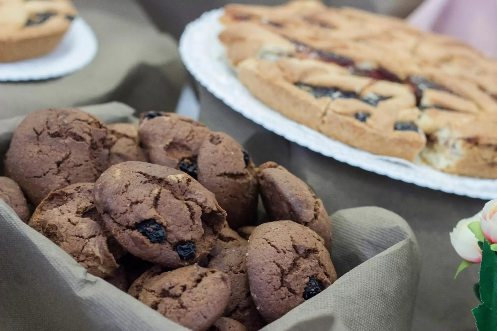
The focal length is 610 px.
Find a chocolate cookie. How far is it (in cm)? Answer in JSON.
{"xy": [159, 213], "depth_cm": 28.8}
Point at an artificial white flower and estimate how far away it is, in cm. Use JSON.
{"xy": [466, 240], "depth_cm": 31.1}
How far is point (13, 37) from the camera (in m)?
0.423
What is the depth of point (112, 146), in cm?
34.5
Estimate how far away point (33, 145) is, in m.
0.326
